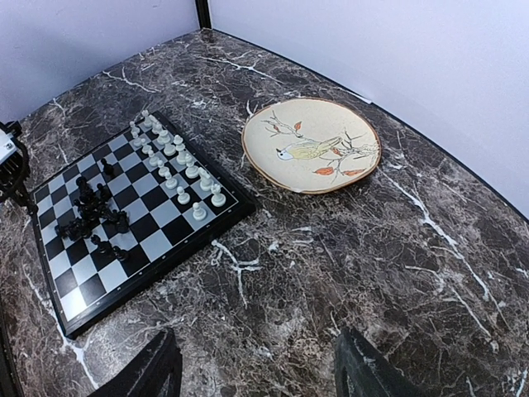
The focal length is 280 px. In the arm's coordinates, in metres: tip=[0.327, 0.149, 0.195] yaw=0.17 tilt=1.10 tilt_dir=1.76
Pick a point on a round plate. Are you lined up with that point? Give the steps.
Round plate: pixel (311, 145)
Going straight down, the gripper lands at: (266, 369)
Error right in the picture ≈ 0.070 m
Error up in the picture ≈ 0.292 m
Picture right, in the arm's axes = (cos(yaw), sin(yaw)) = (cos(0.17), sin(0.17)) = (0.986, 0.169)
Picture up, in the arm's axes = (-sin(yaw), cos(yaw)) = (-0.169, 0.986)
Move = error right × picture right + error up × picture up = 0.070 × (0.986, 0.169) + 0.292 × (-0.169, 0.986) = (0.020, 0.300) m
Goal = tip + move = (0.327, 0.149) + (0.020, 0.300) = (0.347, 0.449) m
Length of the move = √(0.020² + 0.300²) = 0.301 m
Lined up (within 0.02 m)? 0.301 ≥ 0.02, so no
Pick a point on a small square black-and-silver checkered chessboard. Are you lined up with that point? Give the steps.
Small square black-and-silver checkered chessboard: pixel (88, 283)
Going straight down, the gripper lands at: (266, 369)
Error right in the picture ≈ -0.209 m
Error up in the picture ≈ 0.079 m
Picture right, in the arm's axes = (cos(yaw), sin(yaw)) = (cos(0.17), sin(0.17)) = (0.986, 0.169)
Picture up, in the arm's axes = (-sin(yaw), cos(yaw)) = (-0.169, 0.986)
Move = error right × picture right + error up × picture up = -0.209 × (0.986, 0.169) + 0.079 × (-0.169, 0.986) = (-0.219, 0.043) m
Goal = tip + move = (0.327, 0.149) + (-0.219, 0.043) = (0.108, 0.192) m
Length of the move = √((-0.219)² + 0.043²) = 0.223 m
Lined up (within 0.02 m)? 0.223 ≥ 0.02, so no
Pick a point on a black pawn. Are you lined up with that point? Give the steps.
Black pawn: pixel (107, 169)
Going straight down, the gripper lands at: (266, 369)
Error right in the picture ≈ -0.235 m
Error up in the picture ≈ 0.257 m
Picture right, in the arm's axes = (cos(yaw), sin(yaw)) = (cos(0.17), sin(0.17)) = (0.986, 0.169)
Picture up, in the arm's axes = (-sin(yaw), cos(yaw)) = (-0.169, 0.986)
Move = error right × picture right + error up × picture up = -0.235 × (0.986, 0.169) + 0.257 × (-0.169, 0.986) = (-0.275, 0.214) m
Goal = tip + move = (0.327, 0.149) + (-0.275, 0.214) = (0.052, 0.363) m
Length of the move = √((-0.275)² + 0.214²) = 0.348 m
Lined up (within 0.02 m)? 0.348 ≥ 0.02, so no
